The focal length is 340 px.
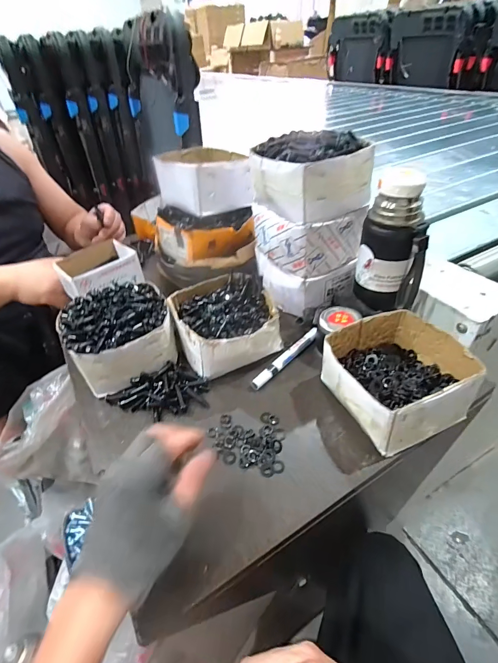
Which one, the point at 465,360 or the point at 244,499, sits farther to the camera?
the point at 465,360

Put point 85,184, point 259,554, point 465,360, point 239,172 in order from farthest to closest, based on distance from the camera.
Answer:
point 85,184
point 239,172
point 465,360
point 259,554

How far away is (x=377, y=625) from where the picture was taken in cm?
41.3

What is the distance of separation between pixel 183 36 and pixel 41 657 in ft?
3.68

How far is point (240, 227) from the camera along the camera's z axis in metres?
0.62

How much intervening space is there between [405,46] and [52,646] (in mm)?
2712

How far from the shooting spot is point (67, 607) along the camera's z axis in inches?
9.44

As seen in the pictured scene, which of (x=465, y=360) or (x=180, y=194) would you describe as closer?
(x=465, y=360)

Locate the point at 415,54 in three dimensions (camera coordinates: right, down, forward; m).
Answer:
(0.936, -1.555, 1.917)

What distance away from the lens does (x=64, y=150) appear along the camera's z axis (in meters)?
1.52

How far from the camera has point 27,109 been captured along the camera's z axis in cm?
136.1

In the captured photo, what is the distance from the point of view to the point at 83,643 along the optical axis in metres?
0.23

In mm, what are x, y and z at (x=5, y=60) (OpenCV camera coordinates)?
(-895, -998, 1257)

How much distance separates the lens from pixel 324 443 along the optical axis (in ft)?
1.32

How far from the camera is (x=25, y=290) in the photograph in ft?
1.95

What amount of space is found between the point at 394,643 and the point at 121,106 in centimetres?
186.9

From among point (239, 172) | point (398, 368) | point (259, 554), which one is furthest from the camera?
point (239, 172)

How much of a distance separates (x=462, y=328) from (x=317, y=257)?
8.76 inches

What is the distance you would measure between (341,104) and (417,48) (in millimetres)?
471

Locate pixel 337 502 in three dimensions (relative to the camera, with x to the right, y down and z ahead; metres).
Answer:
(0.091, 0.176, 0.352)

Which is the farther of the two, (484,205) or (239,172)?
(484,205)

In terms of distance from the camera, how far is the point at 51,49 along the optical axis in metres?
1.30

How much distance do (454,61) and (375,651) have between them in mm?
2410
